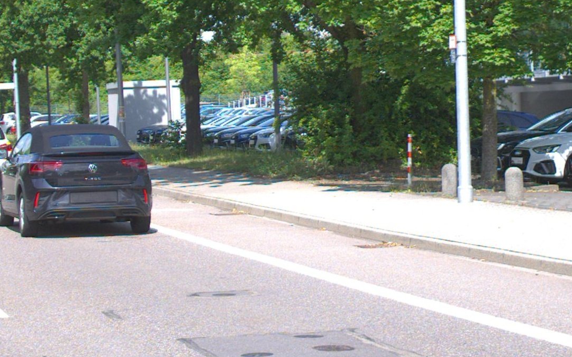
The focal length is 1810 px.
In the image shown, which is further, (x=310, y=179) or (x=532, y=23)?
(x=310, y=179)

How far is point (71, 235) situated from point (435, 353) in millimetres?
13656

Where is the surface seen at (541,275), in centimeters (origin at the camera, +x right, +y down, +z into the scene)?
(246, 93, 1753)

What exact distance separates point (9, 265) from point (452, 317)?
7.52 meters

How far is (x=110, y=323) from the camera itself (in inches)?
553

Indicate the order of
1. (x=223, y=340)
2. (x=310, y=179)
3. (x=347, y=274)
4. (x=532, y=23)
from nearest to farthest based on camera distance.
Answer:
(x=223, y=340) → (x=347, y=274) → (x=532, y=23) → (x=310, y=179)

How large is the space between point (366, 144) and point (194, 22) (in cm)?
446

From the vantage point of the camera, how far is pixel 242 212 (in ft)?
97.9

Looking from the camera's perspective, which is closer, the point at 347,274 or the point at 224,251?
the point at 347,274

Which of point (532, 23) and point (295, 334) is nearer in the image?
point (295, 334)

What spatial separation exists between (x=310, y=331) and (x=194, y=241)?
9942mm

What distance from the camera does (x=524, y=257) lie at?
18358 millimetres

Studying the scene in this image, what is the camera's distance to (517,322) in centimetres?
1339

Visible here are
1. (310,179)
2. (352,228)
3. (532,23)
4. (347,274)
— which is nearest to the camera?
(347,274)

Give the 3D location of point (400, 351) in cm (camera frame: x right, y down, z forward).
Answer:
(76, 114, 1203)

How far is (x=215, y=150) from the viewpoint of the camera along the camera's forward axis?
50.8 metres

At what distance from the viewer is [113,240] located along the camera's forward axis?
78.0 ft

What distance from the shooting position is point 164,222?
959 inches

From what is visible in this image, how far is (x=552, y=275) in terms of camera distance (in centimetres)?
1729

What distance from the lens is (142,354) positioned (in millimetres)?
12106

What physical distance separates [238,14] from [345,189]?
29.0 ft

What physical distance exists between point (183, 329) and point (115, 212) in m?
10.1

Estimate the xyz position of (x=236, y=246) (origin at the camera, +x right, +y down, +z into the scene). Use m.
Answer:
(-0.61, 0.83, 22.40)
